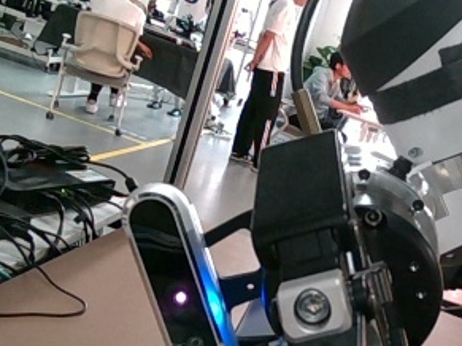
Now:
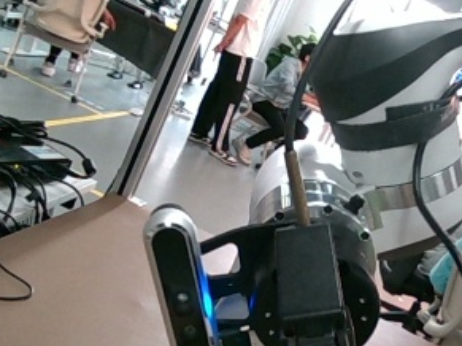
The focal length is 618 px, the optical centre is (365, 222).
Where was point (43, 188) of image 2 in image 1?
[90, 209]
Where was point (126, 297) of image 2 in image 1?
hidden
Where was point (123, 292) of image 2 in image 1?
hidden
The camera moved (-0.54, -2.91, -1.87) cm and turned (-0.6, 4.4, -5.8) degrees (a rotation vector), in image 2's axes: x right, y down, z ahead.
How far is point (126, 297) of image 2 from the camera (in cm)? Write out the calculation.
In image 1: hidden, so can't triangulate
Depth by eye ≈ 95.0 cm
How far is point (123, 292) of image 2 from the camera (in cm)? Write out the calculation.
In image 1: hidden, so can't triangulate
Depth by eye ≈ 95.5 cm
